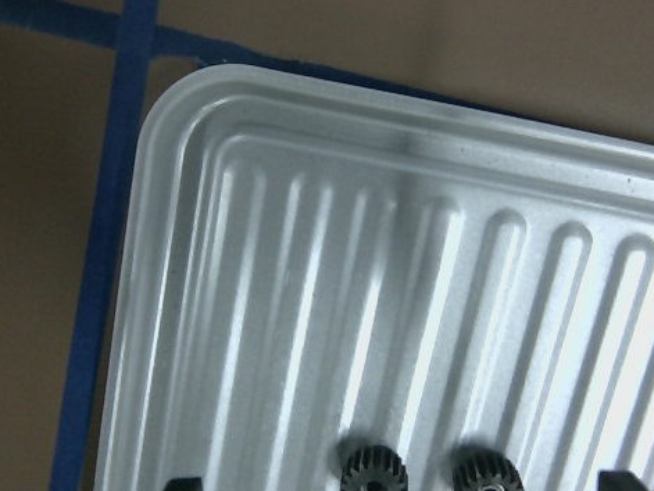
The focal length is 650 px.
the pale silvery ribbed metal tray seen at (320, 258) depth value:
0.199 m
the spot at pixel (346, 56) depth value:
0.189 m
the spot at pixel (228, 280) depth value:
0.202 m
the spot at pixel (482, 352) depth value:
0.203 m
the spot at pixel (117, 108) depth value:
0.195 m
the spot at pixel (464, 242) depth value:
0.196 m
